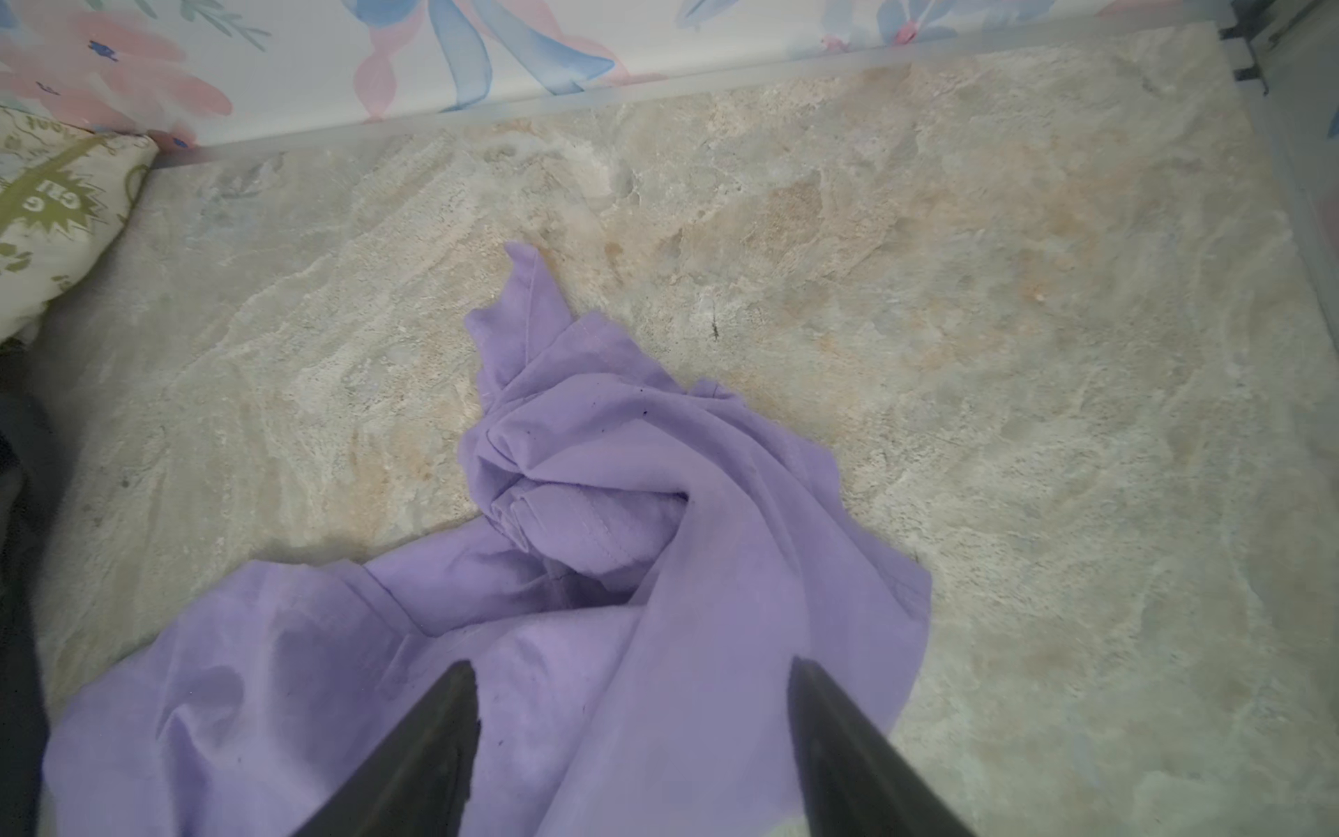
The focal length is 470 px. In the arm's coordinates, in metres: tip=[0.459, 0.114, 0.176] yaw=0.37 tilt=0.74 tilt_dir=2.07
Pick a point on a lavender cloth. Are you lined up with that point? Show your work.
Lavender cloth: pixel (662, 559)
Going straight down, the gripper lands at: (655, 629)
Offset right in the image ≈ 0.002 m
Offset up in the image ≈ 0.022 m
Image right, in the arm's axes = (cos(yaw), sin(yaw)) = (cos(0.37), sin(0.37)) = (0.932, 0.362)
Image up, in the arm's axes = (-sin(yaw), cos(yaw)) = (-0.362, 0.932)
Move = offset right * image right + offset up * image up = 0.002 * (0.932, 0.362) + 0.022 * (-0.362, 0.932) = (-0.006, 0.021) m
Goal = tip + move = (0.459, 0.114) + (-0.006, 0.021) = (0.453, 0.135) m
Distance to move = sqrt((-0.006)^2 + 0.021^2) = 0.022 m
Lined up (within 0.02 m)? 0.022 >= 0.02, so no
